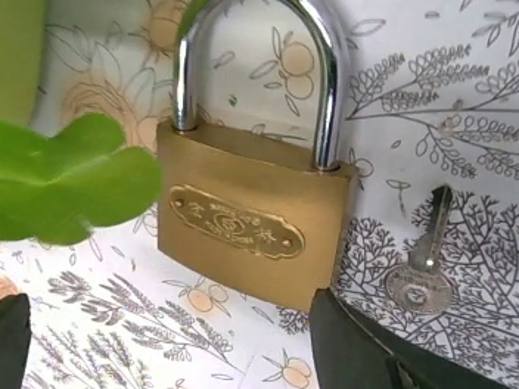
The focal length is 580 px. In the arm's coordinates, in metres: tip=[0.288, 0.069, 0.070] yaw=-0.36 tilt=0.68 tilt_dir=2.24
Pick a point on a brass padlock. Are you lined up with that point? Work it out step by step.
Brass padlock: at (255, 207)
Spot straight below the gripper: (256, 230)
Error right in the picture ~ -0.001 m
Error up in the picture ~ 0.008 m
Picture right, in the arm's axes = (cos(yaw), sin(yaw)) = (cos(-0.36), sin(-0.36)) = (0.936, -0.352)
Picture up, in the arm's axes = (-sin(yaw), cos(yaw)) = (0.352, 0.936)
Move = error right * picture right + error up * picture up = -0.001 * (0.936, -0.352) + 0.008 * (0.352, 0.936) = (0.002, 0.008) m
Target = tip + move = (0.288, 0.069) + (0.002, 0.008) = (0.290, 0.077) m
Distance to move = sqrt(0.002**2 + 0.008**2) = 0.008 m
Lined up (within 0.02 m)? 0.008 < 0.02, so yes
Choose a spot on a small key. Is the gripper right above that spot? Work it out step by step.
Small key: at (419, 288)
Spot straight below the gripper: (256, 230)
Error right in the picture ~ 0.049 m
Error up in the picture ~ -0.010 m
Picture right, in the arm's axes = (cos(yaw), sin(yaw)) = (cos(-0.36), sin(-0.36)) = (0.936, -0.352)
Picture up, in the arm's axes = (-sin(yaw), cos(yaw)) = (0.352, 0.936)
Move = error right * picture right + error up * picture up = 0.049 * (0.936, -0.352) + (-0.010) * (0.352, 0.936) = (0.042, -0.027) m
Target = tip + move = (0.288, 0.069) + (0.042, -0.027) = (0.330, 0.042) m
Distance to move = sqrt(0.042**2 + (-0.027)**2) = 0.050 m
Lined up (within 0.02 m)? 0.050 >= 0.02, so no
